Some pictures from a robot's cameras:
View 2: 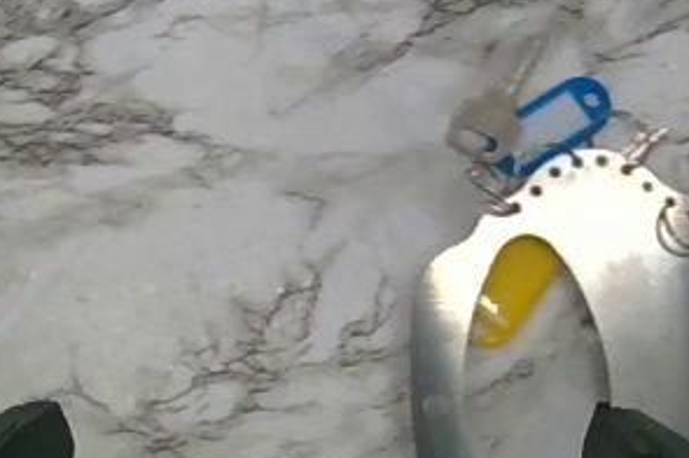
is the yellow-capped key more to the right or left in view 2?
right
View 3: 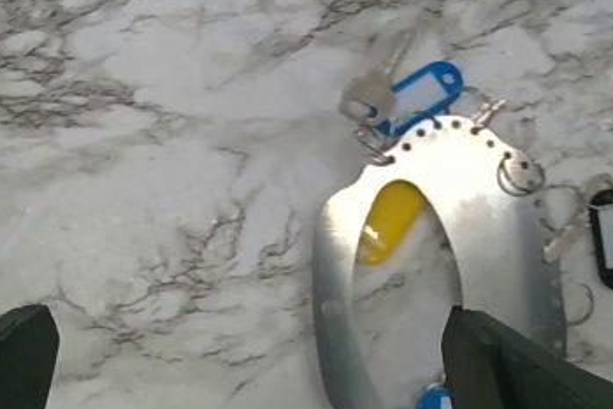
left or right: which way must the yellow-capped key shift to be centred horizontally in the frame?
left
